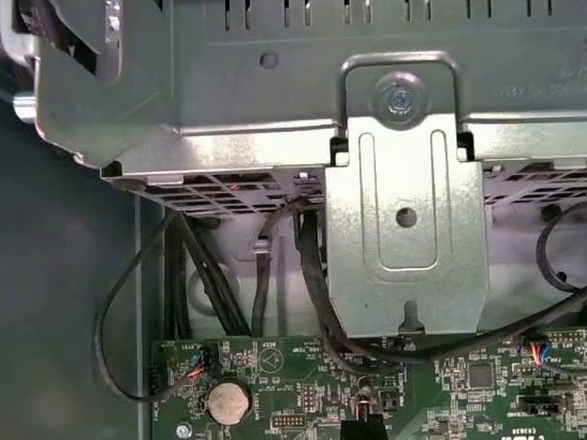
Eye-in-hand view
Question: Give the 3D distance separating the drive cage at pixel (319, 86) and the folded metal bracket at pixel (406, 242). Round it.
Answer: Roughly 6 centimeters in a straight line.

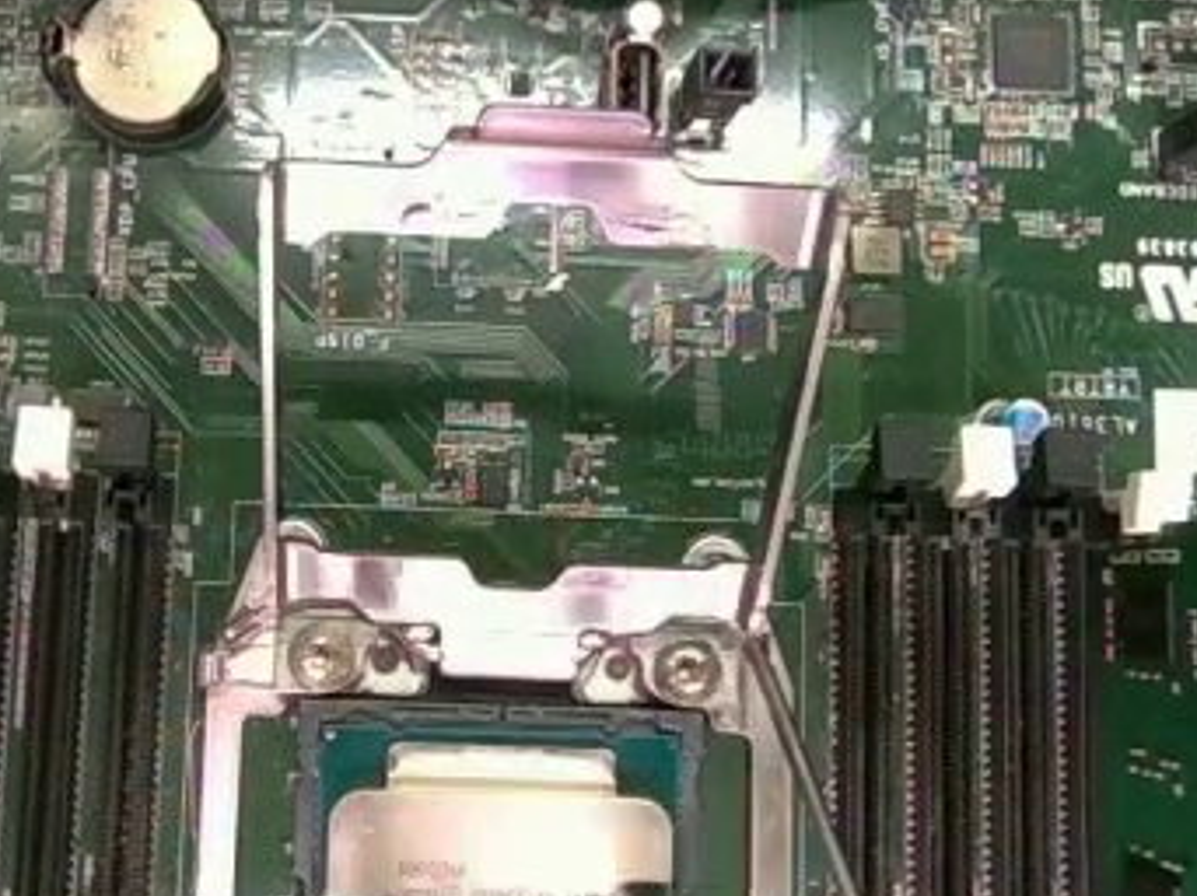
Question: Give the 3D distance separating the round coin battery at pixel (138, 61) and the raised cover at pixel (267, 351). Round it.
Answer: Roughly 4 centimeters in a straight line.

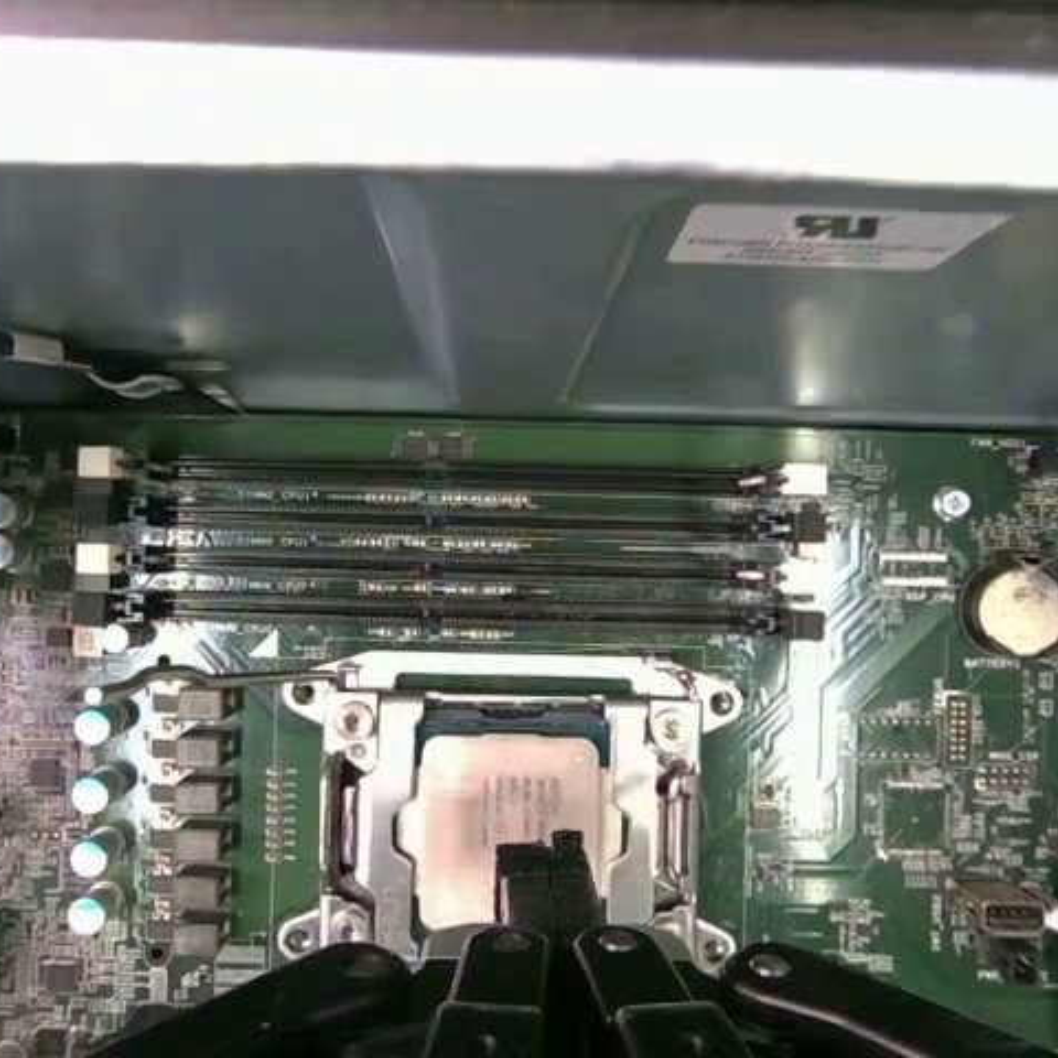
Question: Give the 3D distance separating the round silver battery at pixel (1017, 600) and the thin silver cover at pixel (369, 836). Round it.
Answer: Roughly 15 centimeters in a straight line.

